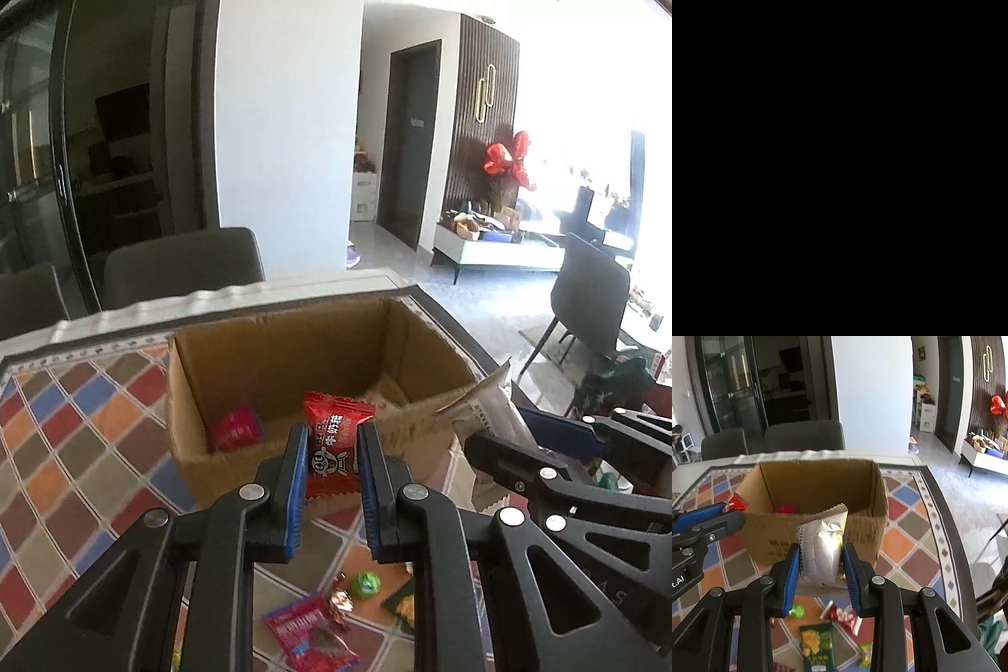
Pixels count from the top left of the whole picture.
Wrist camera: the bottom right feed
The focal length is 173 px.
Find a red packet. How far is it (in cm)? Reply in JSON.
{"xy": [841, 613], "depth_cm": 21.8}
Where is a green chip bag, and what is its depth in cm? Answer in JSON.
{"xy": [818, 644], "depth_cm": 18.9}
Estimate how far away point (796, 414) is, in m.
3.108
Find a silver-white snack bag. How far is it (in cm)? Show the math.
Position in the image: (825, 546)
Edges: (798, 544), (842, 545)
Size in the image = √((842 - 798)² + (545 - 544)²) = 44 px
Real size ≈ 2.8 cm
Depth = focal length · real size / size in the image = 173 · 2.8 / 44 = 11.0 cm
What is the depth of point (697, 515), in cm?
11.6
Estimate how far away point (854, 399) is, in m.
1.137
